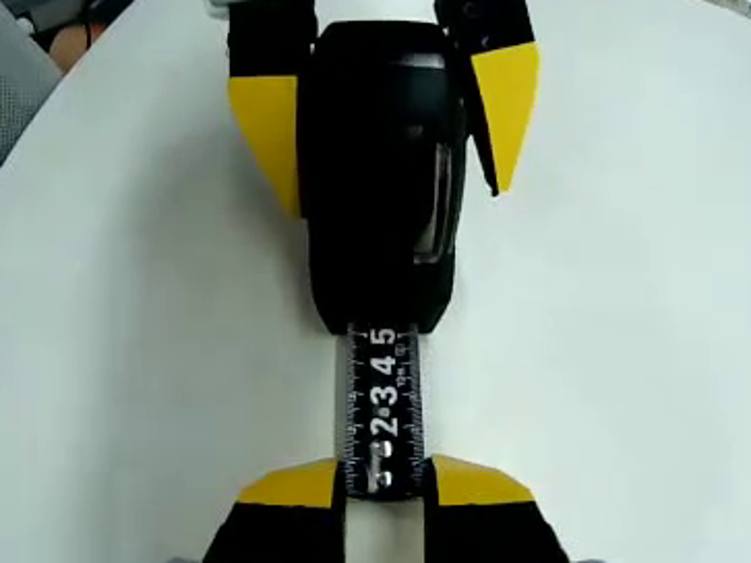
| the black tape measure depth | 12.6 cm |
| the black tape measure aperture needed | 2.2 cm |
